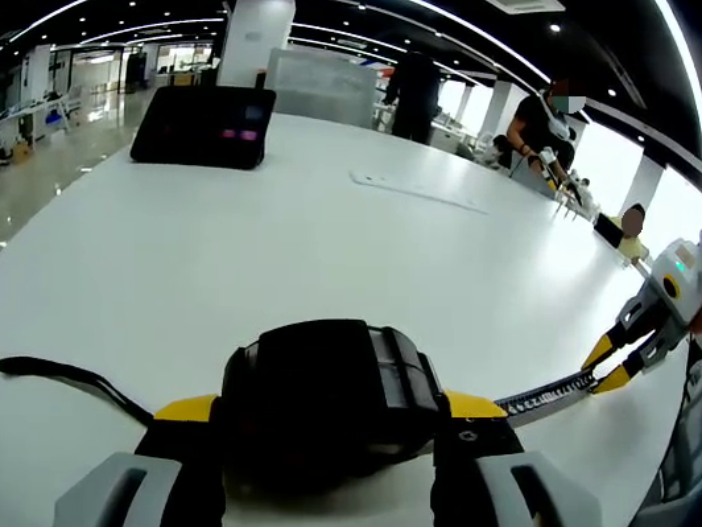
> Is the case at (x=331, y=388) farther from the camera than point (x=364, y=229)? Answer yes or no.
No
> Check whether point (x=294, y=91) lies at a greater depth than point (x=453, y=421). Answer yes or no.
Yes
> I want to know how far point (x=240, y=214) is from the camera. No need to be exact.
It's about 293 mm away.
> How far do you reckon point (x=294, y=91) is from the case at (x=331, y=388)? No need to be exact.
About 1153 mm apart.
> Which is more close to camera, point (x=466, y=83) or point (x=269, y=320)?
Going with point (x=269, y=320).
